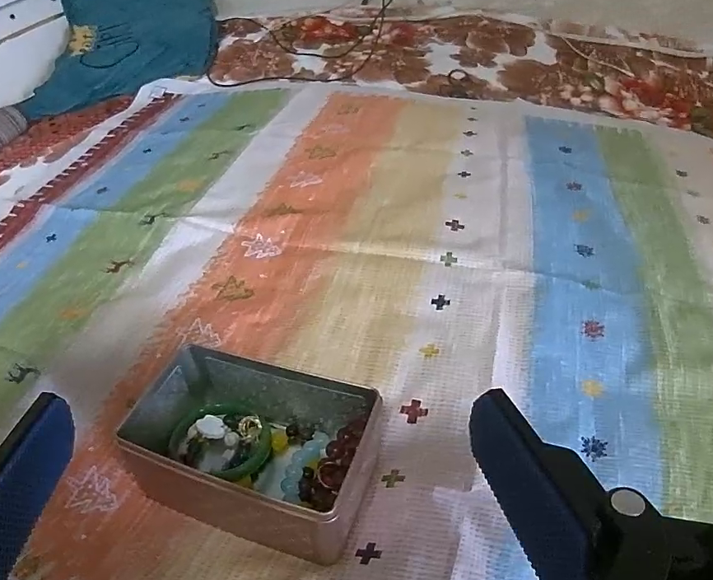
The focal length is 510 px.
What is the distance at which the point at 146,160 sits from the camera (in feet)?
2.22

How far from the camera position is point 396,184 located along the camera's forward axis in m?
0.59

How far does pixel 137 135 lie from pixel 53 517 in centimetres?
65.7

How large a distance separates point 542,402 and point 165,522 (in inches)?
11.02

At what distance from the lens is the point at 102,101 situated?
0.89m

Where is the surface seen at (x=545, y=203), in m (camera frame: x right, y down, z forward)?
(0.222, -0.096, 0.555)

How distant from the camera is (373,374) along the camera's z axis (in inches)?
15.45

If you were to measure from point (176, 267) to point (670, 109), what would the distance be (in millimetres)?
853

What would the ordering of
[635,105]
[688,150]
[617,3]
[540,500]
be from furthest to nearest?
[617,3] > [635,105] > [688,150] > [540,500]

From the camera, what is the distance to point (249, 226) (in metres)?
0.54

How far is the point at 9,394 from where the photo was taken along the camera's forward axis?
356 mm

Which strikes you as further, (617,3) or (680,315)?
(617,3)

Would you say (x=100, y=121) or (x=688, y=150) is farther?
(x=100, y=121)

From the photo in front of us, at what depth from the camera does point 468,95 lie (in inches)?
31.99

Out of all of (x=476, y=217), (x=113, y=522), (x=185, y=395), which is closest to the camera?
(x=113, y=522)

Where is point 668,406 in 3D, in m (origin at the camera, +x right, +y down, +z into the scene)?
(0.256, 0.095, 0.348)

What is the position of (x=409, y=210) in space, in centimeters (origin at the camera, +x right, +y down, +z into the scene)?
(5.9, -8.7, 55.2)

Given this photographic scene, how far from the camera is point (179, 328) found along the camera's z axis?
0.42 metres

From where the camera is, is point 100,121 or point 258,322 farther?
point 100,121

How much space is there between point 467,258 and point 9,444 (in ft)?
1.47

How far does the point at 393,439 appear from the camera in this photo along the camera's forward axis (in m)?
0.35

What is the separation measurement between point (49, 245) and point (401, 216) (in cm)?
41.5

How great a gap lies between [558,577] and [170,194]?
0.61 metres
